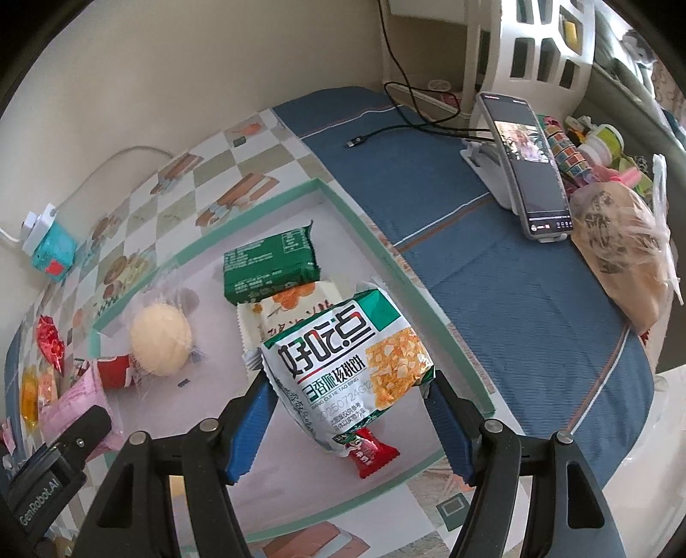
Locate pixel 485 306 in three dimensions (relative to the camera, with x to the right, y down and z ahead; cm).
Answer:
(10.6, 0.3, 18.3)

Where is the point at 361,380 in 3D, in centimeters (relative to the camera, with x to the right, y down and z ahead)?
(0.6, 3.0, 10.0)

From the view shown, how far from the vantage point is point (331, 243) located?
0.22 meters

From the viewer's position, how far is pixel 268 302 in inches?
6.98

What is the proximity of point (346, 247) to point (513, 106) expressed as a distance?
0.24 m

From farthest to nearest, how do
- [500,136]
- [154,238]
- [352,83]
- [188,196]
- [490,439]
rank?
[352,83] > [188,196] > [154,238] > [500,136] > [490,439]

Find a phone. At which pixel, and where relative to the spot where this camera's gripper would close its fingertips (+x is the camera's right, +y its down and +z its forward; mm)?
(530, 165), offset (175, -168, 55)

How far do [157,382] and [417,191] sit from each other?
0.30m

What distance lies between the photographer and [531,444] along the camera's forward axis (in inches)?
2.39

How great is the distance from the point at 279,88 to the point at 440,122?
292 millimetres

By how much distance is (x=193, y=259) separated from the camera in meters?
0.21

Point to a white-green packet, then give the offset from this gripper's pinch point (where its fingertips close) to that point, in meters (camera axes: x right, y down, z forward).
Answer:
(347, 365), offset (-0.001, -0.012, -0.027)

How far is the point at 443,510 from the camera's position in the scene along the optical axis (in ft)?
0.41

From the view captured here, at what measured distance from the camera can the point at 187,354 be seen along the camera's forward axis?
17.8 cm

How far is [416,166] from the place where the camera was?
0.26m

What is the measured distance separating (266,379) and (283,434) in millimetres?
82

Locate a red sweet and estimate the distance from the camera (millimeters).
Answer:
[369,453], 136 millimeters

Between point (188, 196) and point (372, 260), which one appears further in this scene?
point (188, 196)

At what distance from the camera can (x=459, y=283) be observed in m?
0.19

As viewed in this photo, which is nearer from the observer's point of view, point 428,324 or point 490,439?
point 490,439
